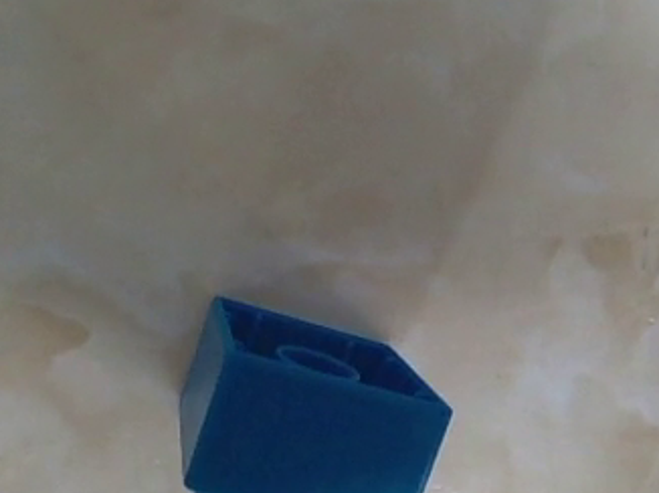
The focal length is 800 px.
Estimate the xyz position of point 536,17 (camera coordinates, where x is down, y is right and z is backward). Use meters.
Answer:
(-0.038, 0.035, -0.133)

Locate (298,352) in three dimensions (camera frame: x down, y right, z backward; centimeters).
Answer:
(1.4, -0.4, -10.9)

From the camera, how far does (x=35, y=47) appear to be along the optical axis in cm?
11.8

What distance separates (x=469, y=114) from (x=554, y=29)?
21 mm

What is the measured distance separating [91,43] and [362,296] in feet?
0.192

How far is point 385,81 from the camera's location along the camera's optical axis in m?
0.129

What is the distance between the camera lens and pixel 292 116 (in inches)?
5.00

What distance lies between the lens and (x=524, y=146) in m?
0.136

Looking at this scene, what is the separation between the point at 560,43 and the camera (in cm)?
13.4

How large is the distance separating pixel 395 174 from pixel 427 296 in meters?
0.022

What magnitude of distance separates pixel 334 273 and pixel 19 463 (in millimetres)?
59

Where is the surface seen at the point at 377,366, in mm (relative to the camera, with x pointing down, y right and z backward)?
(18, 7, -122)

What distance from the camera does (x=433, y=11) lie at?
129 mm

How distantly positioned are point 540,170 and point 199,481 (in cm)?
7.7

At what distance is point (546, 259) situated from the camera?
0.140 meters

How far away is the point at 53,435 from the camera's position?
12.7 cm

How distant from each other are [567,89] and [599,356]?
4.9cm

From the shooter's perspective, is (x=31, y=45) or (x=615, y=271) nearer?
(x=31, y=45)

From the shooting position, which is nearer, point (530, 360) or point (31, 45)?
point (31, 45)

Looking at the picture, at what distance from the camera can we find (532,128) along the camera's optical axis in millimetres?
135

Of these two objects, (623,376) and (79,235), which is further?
(623,376)
